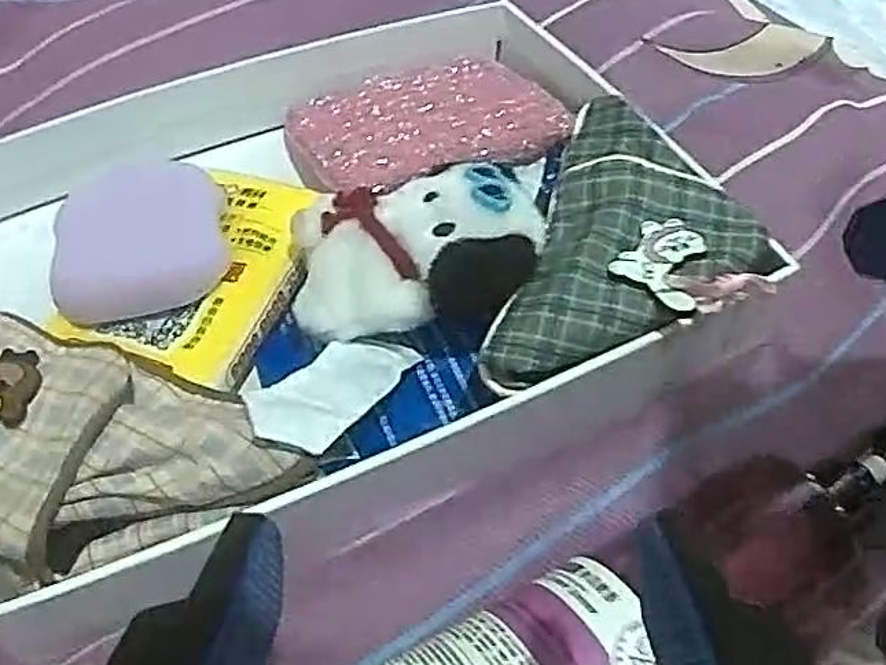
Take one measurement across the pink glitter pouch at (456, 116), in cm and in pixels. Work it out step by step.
Actual size ≈ 10.8 cm
Opposite edges: (289, 149), (553, 97)
Size in pixels = sqrt((553 - 289)^2 + (149 - 97)^2) = 269 px
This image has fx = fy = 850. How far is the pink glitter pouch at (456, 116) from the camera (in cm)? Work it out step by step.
Distance = focal length * actual size / size in pixels = 850 * 10.8 / 269 = 34.1 cm
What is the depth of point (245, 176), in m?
0.298
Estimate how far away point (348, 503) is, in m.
0.208
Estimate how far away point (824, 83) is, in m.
0.360
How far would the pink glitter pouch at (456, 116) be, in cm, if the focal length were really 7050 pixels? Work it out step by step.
Distance = focal length * actual size / size in pixels = 7050 * 10.8 / 269 = 283.0 cm
